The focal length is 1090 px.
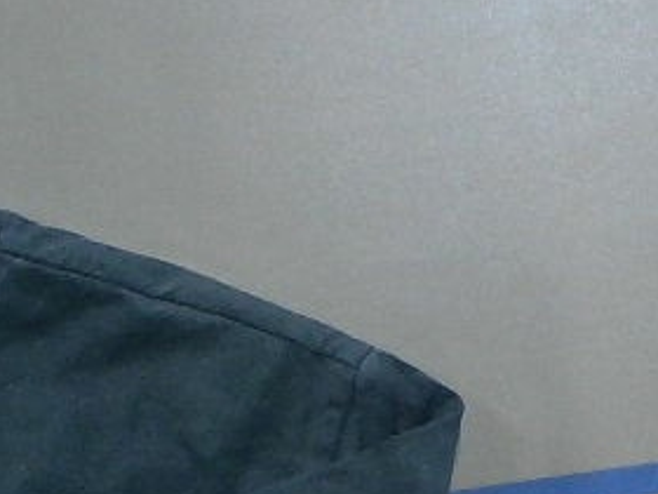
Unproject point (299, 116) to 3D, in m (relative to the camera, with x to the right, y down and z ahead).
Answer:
(-0.010, -0.044, 0.373)

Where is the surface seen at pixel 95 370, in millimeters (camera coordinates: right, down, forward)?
(-75, 40, 356)

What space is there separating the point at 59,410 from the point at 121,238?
0.06 meters

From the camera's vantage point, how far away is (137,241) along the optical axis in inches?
14.49

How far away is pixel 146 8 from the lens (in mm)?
389

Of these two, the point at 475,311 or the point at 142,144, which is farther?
the point at 142,144

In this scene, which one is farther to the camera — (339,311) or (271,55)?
(271,55)

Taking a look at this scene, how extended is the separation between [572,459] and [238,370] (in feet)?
0.36

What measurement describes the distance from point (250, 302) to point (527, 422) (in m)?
0.10

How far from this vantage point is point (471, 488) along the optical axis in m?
0.34

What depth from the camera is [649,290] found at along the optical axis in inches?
13.58

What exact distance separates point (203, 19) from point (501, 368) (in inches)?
6.27

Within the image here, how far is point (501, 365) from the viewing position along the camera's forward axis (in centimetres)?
34.4

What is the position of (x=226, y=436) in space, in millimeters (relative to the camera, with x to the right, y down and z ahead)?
(-32, 60, 344)

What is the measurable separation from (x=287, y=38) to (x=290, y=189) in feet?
0.18

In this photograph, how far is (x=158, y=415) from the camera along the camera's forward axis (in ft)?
1.15

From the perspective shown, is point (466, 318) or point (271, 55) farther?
point (271, 55)

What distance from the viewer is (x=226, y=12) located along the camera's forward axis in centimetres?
38.6

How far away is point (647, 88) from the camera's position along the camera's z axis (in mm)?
362

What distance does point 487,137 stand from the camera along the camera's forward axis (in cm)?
36.4

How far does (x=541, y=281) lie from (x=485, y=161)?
0.04 m
